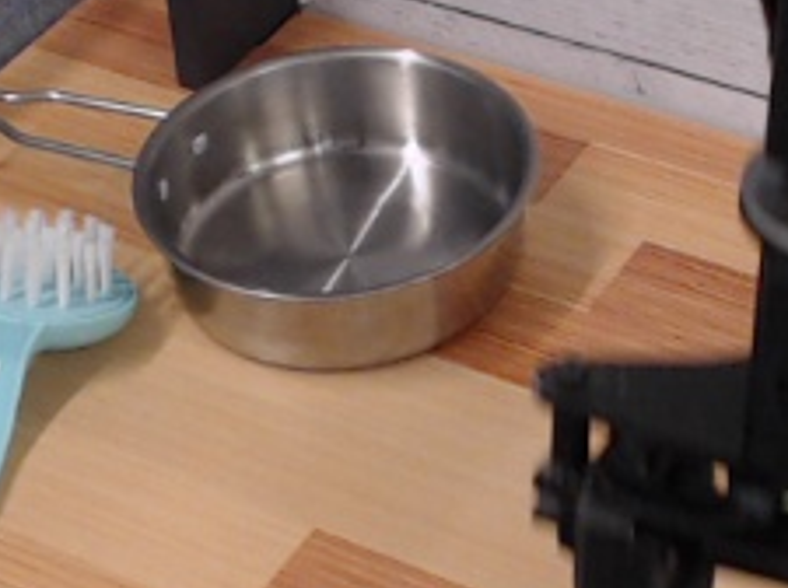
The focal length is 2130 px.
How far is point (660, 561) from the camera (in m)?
0.34
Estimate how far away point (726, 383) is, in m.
0.34
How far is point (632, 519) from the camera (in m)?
0.34
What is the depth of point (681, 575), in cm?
35.3
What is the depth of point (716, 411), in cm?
33.4
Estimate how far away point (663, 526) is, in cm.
33.8
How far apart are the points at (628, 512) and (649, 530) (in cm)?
0.5
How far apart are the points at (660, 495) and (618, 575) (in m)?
0.01
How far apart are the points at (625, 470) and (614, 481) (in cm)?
0.3
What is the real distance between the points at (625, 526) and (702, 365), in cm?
3.0
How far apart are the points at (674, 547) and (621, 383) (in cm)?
2.8
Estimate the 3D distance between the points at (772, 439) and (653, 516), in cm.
3.1
